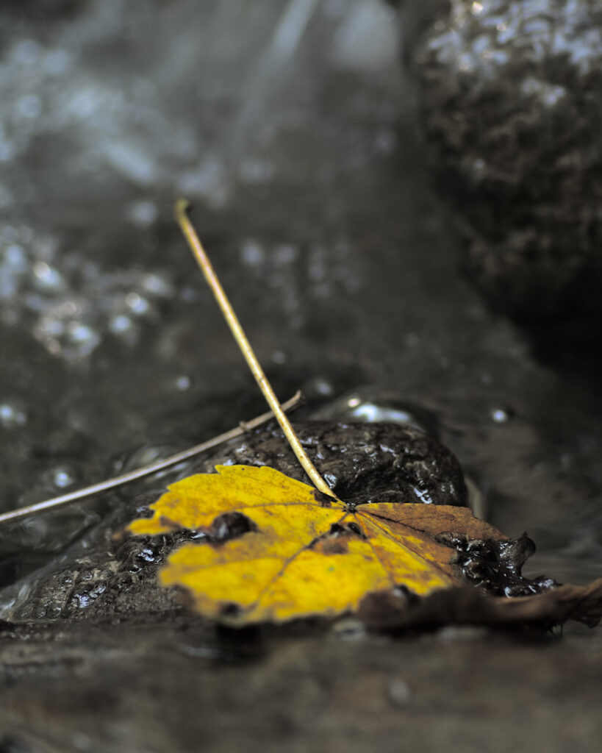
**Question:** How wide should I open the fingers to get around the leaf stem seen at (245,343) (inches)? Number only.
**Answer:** 0.1

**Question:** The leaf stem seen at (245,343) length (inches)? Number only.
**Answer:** 3.2

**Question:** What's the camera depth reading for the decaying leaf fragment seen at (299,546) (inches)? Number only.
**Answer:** 7.3

